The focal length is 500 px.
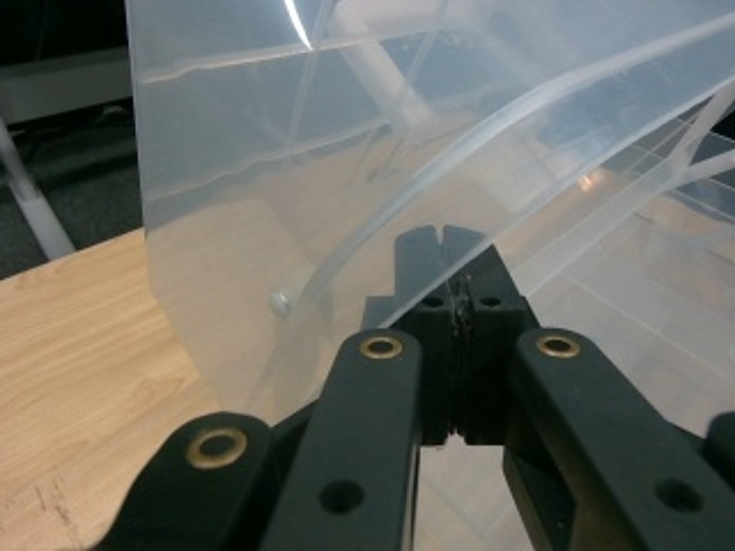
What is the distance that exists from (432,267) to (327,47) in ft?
0.18

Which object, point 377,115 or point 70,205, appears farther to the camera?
point 70,205

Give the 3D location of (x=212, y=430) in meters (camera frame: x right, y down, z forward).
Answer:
(-0.019, 0.019, 0.063)

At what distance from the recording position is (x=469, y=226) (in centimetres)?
9.3

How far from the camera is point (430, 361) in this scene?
87 millimetres

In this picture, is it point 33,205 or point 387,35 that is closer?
point 387,35

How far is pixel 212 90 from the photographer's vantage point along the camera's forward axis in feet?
0.50

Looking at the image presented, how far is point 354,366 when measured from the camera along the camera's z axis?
7.3 centimetres

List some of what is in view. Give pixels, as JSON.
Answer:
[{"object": "lid", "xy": [295, 173]}]

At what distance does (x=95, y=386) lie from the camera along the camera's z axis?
13.92 inches

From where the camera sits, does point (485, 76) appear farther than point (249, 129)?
No

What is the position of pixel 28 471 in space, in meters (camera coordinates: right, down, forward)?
(-0.201, 0.117, 0.309)

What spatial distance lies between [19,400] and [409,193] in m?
0.36

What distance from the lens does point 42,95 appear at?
1469 millimetres

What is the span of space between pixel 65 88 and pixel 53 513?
5.093 ft

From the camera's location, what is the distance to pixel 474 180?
94mm

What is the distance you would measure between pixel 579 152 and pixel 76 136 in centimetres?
215.4

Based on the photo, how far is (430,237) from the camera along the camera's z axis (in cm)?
9.6
